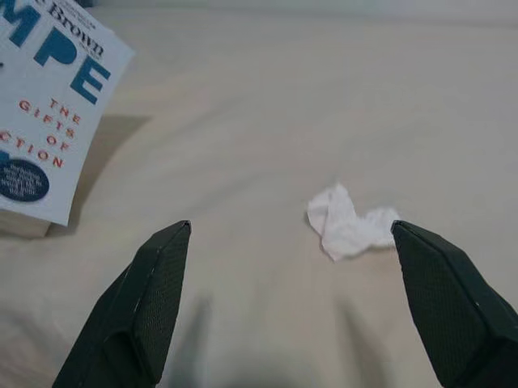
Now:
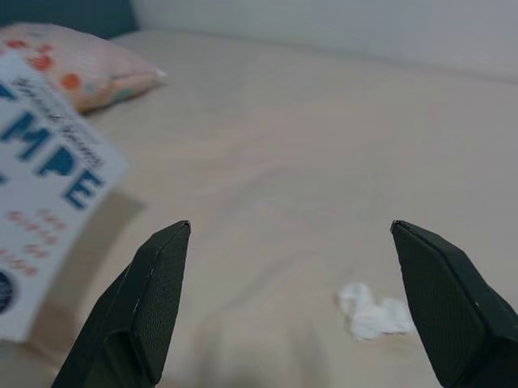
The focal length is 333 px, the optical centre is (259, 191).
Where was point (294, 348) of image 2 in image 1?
[244, 276]
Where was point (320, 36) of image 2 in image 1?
out of view
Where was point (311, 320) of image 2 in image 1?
[270, 242]
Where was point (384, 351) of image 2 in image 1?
[373, 269]
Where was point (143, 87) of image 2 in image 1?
hidden
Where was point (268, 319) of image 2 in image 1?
[210, 245]
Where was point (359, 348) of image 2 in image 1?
[338, 269]
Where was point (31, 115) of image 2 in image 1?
out of view
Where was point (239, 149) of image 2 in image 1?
[194, 88]
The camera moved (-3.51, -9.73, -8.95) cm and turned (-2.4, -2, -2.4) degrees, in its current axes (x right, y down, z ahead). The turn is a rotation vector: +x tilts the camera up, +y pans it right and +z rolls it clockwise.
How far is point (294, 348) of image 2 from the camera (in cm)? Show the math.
Same point in image 1: (244, 276)
Lens distortion: small
Corrected for the turn = (244, 276) rotated by (2.4, 2, 2.4) degrees = (253, 261)
Disparity in y = 261 - 348 = -87 px
Pixels from centre = 261 - 191 = 70 px
Depth = (focal length × move down - pixels from centre × move ahead) / disparity = (333 × (-9.73) - 70 × (-8.95)) / (-87) = (-3240.09 - (-626.5)) / (-87) = -2613.59 / (-87) = 30.0 cm
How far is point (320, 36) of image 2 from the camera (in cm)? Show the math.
Same point in image 1: out of view, so can't triangulate
Depth by eye ≈ 86.6 cm
